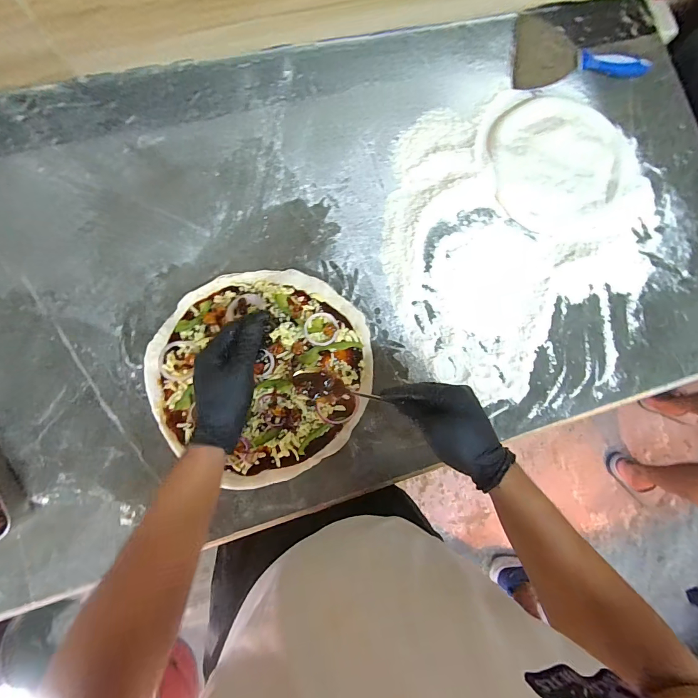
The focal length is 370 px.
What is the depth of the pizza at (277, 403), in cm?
51.6
